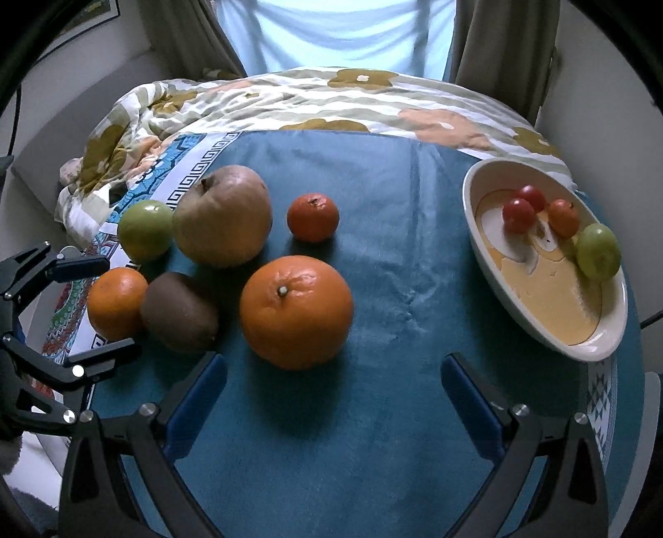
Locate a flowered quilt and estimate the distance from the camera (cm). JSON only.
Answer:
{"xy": [332, 104], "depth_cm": 68.4}

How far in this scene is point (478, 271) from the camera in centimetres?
16.5

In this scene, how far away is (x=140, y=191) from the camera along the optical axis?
0.795 feet

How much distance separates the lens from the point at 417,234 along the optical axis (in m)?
0.184

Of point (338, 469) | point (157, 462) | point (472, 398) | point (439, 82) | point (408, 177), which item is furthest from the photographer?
point (439, 82)

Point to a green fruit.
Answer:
(598, 250)

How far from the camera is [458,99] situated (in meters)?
0.692

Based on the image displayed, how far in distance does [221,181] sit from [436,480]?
0.716ft

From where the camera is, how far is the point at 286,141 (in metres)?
0.261

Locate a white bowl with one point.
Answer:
[582,347]

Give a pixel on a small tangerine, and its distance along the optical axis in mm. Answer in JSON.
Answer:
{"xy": [313, 217], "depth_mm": 165}

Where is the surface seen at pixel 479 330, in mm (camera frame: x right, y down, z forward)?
(96, 31, 145)

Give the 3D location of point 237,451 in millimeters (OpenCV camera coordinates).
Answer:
(-56, 99, 118)

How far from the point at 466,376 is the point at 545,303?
130mm

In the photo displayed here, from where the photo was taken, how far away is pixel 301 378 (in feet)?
0.457

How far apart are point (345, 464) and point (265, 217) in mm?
155

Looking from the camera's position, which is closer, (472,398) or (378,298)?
(472,398)

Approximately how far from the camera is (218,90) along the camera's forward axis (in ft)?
2.581

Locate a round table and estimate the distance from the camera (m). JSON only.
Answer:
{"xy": [373, 435], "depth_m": 0.121}

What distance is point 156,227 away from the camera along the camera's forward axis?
0.534 feet

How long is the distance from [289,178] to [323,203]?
81mm

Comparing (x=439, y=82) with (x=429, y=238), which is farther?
(x=439, y=82)
